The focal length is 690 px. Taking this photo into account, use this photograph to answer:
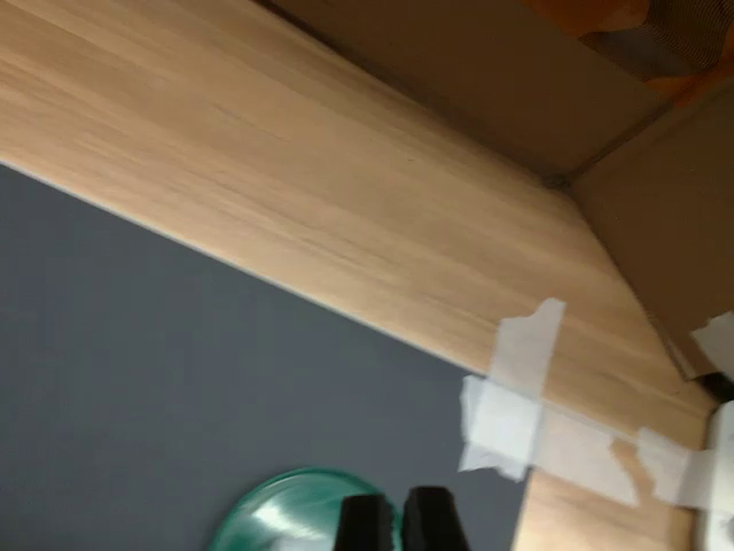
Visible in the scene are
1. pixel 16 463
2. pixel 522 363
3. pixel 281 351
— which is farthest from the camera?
pixel 522 363

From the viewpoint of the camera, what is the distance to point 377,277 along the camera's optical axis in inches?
13.19

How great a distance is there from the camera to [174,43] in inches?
13.29

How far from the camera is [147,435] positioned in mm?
285

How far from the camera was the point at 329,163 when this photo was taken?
0.344 meters

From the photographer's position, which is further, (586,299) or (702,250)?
(586,299)

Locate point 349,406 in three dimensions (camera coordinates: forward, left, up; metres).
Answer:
(0.313, 0.009, -0.058)

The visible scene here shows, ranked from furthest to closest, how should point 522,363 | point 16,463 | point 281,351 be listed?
point 522,363, point 281,351, point 16,463

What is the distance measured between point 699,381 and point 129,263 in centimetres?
29.4

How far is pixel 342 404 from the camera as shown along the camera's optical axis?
0.312m

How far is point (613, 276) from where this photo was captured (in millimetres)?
377

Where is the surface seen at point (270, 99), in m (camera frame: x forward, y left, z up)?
(0.344, 0.049, 0.088)

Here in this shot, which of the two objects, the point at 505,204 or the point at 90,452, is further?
the point at 505,204

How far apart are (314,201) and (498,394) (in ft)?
0.421

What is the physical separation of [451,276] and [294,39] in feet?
0.476

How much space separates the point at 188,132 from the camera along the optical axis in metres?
0.327

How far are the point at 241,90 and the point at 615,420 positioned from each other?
24.7cm

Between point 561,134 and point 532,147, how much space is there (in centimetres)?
2.0

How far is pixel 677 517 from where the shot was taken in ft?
1.137

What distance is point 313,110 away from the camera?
35.0cm

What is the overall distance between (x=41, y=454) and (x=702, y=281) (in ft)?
0.988

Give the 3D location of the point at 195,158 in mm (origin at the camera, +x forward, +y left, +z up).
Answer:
(324, 80, 55)

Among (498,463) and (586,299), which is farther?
(586,299)
